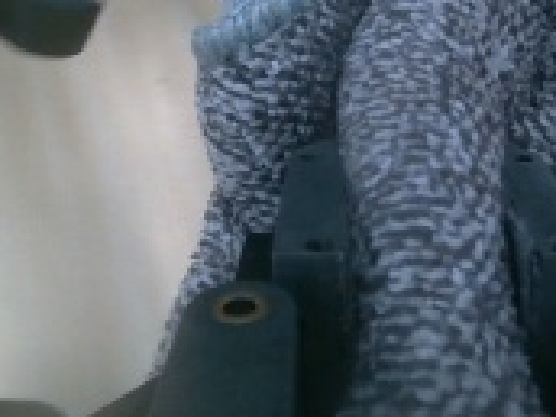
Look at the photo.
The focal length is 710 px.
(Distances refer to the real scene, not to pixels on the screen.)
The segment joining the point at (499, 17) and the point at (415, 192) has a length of 2.7 centimetres.
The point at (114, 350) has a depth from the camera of 18.0 centimetres.
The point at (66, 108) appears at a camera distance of 21.7 centimetres.
